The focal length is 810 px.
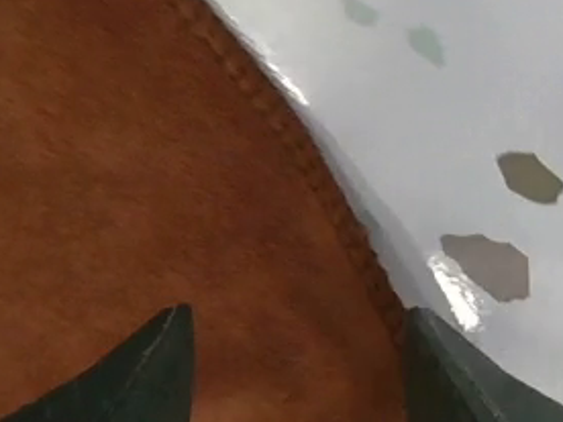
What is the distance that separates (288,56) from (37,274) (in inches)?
3.18

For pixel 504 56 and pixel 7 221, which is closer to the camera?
pixel 504 56

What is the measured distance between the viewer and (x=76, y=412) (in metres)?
0.093

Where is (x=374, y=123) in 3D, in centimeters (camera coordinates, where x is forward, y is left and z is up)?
(15.9, -1.8, 1.7)

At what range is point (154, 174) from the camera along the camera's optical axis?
6.75 inches

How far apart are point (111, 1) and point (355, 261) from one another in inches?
2.84

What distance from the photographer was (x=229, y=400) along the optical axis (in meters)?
0.190

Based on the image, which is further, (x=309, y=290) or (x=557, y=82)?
(x=309, y=290)

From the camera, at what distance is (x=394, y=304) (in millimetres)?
172

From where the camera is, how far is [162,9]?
6.23 inches

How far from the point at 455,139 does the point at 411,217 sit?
0.019m

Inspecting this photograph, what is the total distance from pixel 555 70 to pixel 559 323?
5.3cm

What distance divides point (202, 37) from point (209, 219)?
3.8 centimetres

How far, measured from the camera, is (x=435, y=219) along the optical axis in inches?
6.45

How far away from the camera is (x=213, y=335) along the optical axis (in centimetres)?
18.4

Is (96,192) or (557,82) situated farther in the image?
(96,192)

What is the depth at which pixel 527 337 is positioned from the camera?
16.9 centimetres

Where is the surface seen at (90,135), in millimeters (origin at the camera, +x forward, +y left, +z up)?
(172, 40, 16)

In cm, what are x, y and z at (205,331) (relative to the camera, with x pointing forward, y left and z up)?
(18.4, 1.7, -2.8)

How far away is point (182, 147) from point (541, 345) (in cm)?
8.6

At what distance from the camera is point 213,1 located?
0.519 feet
